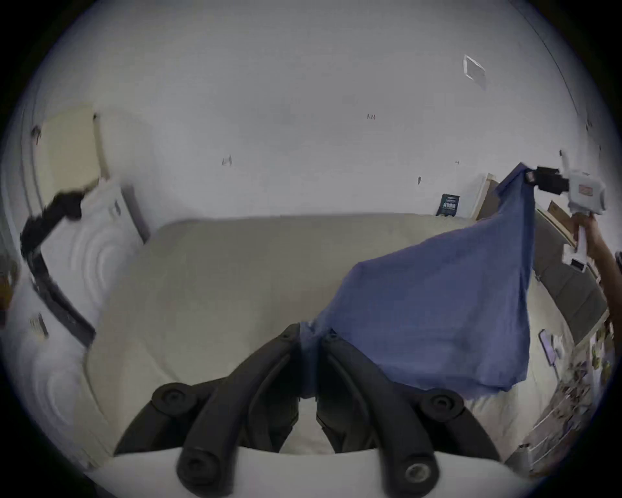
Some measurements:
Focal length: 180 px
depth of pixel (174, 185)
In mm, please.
approximately 727 millimeters

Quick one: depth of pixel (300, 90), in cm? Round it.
approximately 56 centimeters

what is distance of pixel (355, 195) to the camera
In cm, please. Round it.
approximately 87 centimeters

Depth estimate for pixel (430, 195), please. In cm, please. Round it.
approximately 91 centimeters

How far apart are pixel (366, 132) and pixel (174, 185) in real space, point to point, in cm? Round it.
approximately 96 centimeters

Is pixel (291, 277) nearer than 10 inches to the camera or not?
no

